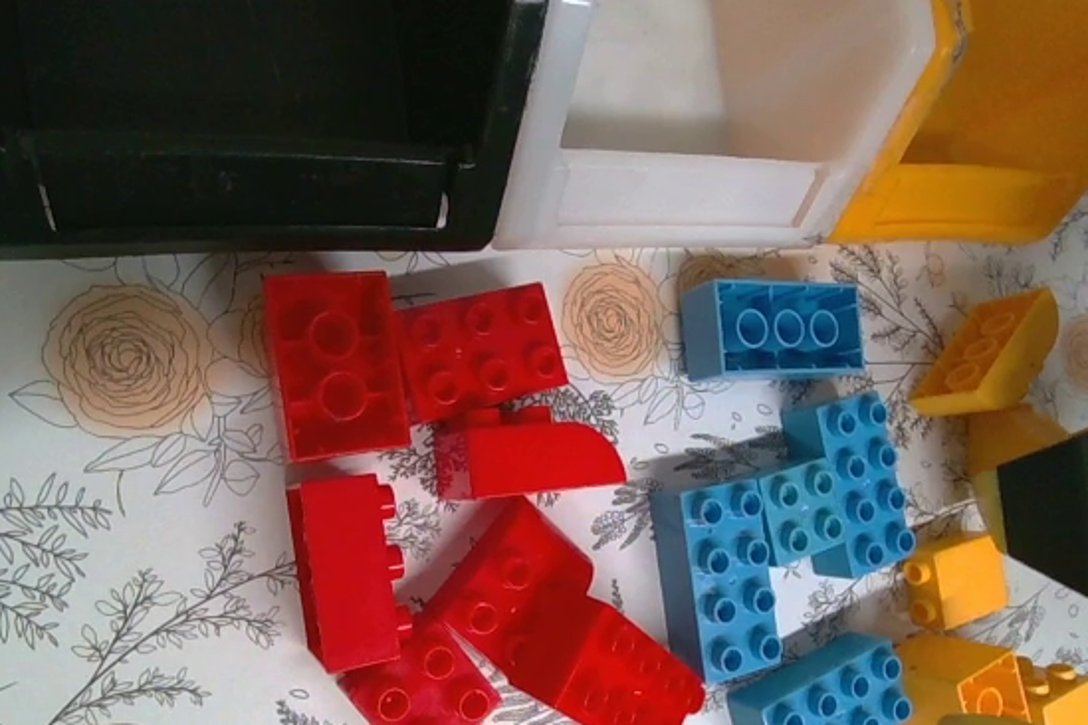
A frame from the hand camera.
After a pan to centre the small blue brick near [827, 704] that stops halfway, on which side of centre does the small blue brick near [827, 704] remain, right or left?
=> right
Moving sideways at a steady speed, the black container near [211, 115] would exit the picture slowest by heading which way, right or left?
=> right
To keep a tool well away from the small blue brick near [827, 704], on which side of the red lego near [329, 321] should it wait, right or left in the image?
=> left
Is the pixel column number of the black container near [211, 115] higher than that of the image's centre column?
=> no
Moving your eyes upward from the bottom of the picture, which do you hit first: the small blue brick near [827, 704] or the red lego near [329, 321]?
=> the small blue brick
